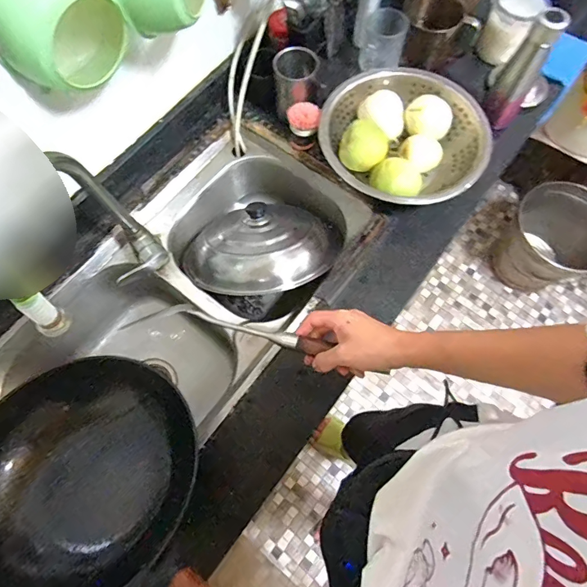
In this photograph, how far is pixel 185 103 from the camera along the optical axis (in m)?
0.766

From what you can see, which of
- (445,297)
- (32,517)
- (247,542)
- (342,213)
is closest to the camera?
(32,517)

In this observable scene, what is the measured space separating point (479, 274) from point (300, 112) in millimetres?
1059

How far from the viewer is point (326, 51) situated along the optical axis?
0.856 metres

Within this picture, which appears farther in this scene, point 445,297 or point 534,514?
point 445,297

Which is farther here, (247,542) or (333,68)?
(247,542)

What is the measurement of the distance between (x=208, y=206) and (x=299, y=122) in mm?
259

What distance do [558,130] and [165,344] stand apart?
4.241ft

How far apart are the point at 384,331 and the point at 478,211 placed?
1.418 meters

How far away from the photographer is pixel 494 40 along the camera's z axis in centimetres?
84.2

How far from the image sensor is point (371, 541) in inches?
17.06

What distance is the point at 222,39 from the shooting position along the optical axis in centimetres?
78.4

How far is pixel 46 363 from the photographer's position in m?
0.722

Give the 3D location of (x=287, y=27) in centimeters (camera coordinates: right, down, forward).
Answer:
(-1.3, -50.9, 77.0)

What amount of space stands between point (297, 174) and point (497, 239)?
1040 millimetres

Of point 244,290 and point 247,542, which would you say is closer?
point 244,290

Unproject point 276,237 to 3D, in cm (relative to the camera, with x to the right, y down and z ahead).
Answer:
(-3.3, -11.0, 79.4)

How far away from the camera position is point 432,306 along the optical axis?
1498mm

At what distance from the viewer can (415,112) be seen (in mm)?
756

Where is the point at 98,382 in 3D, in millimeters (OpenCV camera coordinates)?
(-284, 128, 594)

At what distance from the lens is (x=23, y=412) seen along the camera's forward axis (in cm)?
54.0

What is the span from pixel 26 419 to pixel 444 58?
99.5 centimetres

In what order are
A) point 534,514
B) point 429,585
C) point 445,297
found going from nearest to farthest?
point 534,514, point 429,585, point 445,297
